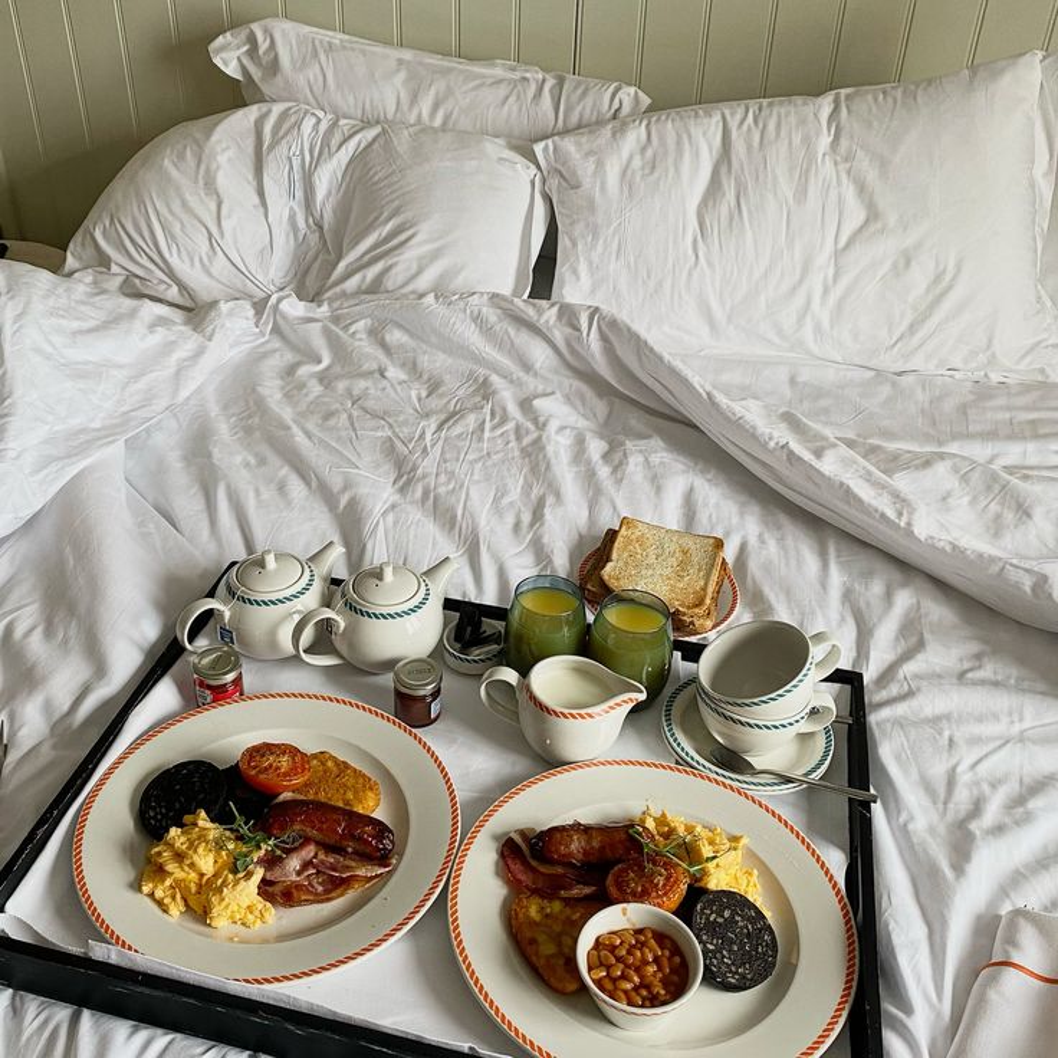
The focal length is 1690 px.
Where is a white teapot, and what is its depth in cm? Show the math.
Position in the image: (265, 601)
Edges: (183, 646), (344, 552)
Size in the image = √((344 − 183)² + (646 − 552)²) = 186 px
Actual size ≈ 16.4 cm
Distance = focal length × actual size / size in the image = 1690 × 16.4 / 186 = 149.0 cm
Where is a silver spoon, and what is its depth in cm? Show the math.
Position in the image: (792, 776)
Edges: (710, 755), (877, 798)
Size in the image = √((877 − 710)² + (798 − 755)²) = 172 px
Actual size ≈ 14.3 cm
Distance = focal length × actual size / size in the image = 1690 × 14.3 / 172 = 140.5 cm
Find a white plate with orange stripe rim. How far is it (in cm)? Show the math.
Position in the image: (289, 927)
Edges: (74, 876), (456, 807)
Size in the image = √((456 − 74)² + (876 − 807)²) = 388 px
Actual size ≈ 30.2 cm
Distance = focal length × actual size / size in the image = 1690 × 30.2 / 388 = 131.5 cm
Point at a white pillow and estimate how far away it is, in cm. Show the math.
Position in the image: (314, 212)
Edges: (85, 220), (546, 207)
Size in the image = √((546 − 85)² + (220 − 207)²) = 461 px
Actual size ≈ 60.5 cm
Distance = focal length × actual size / size in the image = 1690 × 60.5 / 461 = 221.8 cm
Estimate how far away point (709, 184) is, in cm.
212.6
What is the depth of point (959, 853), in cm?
135.7
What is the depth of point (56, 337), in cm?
184.2
